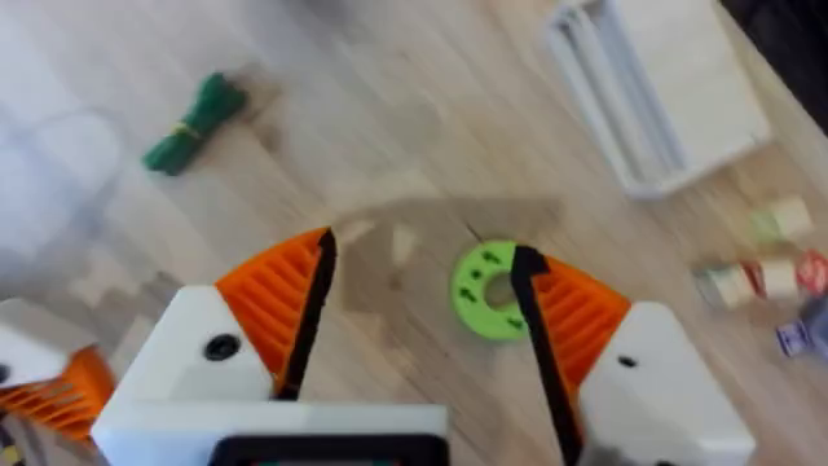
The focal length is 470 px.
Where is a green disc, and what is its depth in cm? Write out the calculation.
Location: (496, 321)
Edges: (479, 245), (493, 340)
Size in the image = sqrt((493 - 479)^2 + (340 - 245)^2) = 96 px
Physical size ≈ 8.4 cm
Depth = focal length * physical size / size in the image = 470 * 8.4 / 96 = 41.1 cm
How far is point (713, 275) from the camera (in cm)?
42.6
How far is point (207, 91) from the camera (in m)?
0.39
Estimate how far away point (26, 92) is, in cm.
40.4
